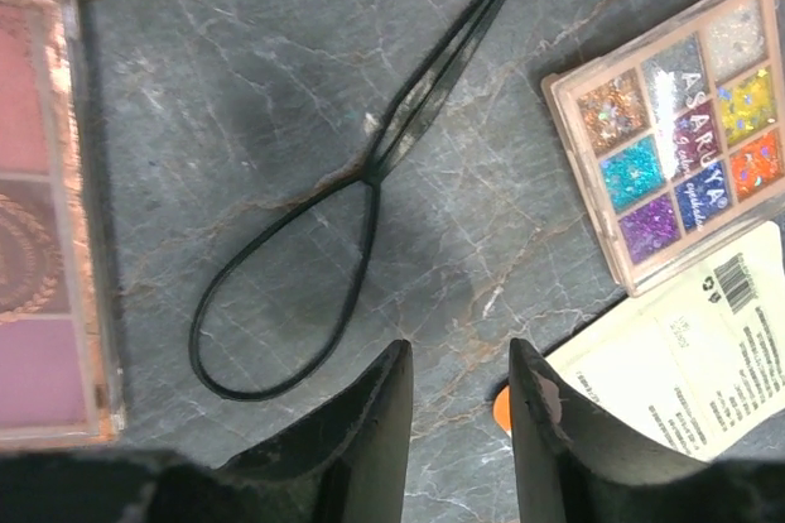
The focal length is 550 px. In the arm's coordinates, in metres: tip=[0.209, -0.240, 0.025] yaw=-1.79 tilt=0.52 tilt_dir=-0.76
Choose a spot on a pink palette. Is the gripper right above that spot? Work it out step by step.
Pink palette: pixel (20, 370)
Spot straight below the gripper: (442, 321)
Error right in the picture ≈ -0.105 m
Error up in the picture ≈ 0.009 m, ignoring height (the point only appears below the landing spot because of the viewpoint)
Picture right, in the arm's axes = (cos(yaw), sin(yaw)) = (cos(-1.79), sin(-1.79)) = (-0.217, -0.976)
Picture up, in the arm's axes = (-sin(yaw), cos(yaw)) = (0.976, -0.217)
Move = error right * picture right + error up * picture up = -0.105 * (-0.217, -0.976) + 0.009 * (0.976, -0.217) = (0.032, 0.101) m
New position = tip + move = (0.209, -0.240) + (0.032, 0.101) = (0.241, -0.139) m
Distance to move = sqrt(0.032^2 + 0.101^2) = 0.106 m
Lined up (within 0.02 m)? 0.106 >= 0.02, so no
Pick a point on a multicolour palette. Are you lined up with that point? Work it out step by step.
Multicolour palette: pixel (685, 114)
Spot straight below the gripper: (442, 321)
Error right in the picture ≈ 0.067 m
Error up in the picture ≈ 0.059 m
Picture right, in the arm's axes = (cos(yaw), sin(yaw)) = (cos(-1.79), sin(-1.79)) = (-0.217, -0.976)
Picture up, in the arm's axes = (-sin(yaw), cos(yaw)) = (0.976, -0.217)
Move = error right * picture right + error up * picture up = 0.067 * (-0.217, -0.976) + 0.059 * (0.976, -0.217) = (0.043, -0.078) m
New position = tip + move = (0.209, -0.240) + (0.043, -0.078) = (0.252, -0.318) m
Distance to move = sqrt(0.043^2 + (-0.078)^2) = 0.089 m
Lined up (within 0.02 m)? 0.089 >= 0.02, so no
